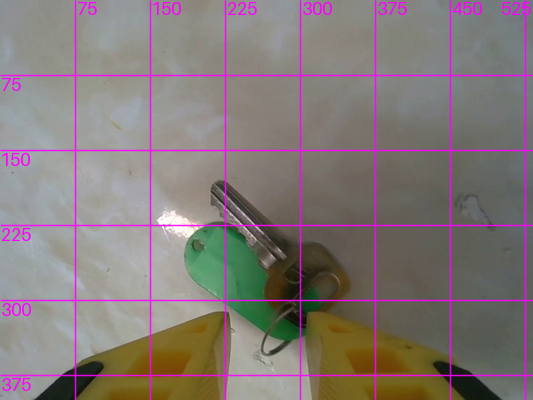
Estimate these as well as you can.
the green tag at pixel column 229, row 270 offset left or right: 1.3 cm to the left.
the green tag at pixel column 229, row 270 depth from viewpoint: 10.6 cm.
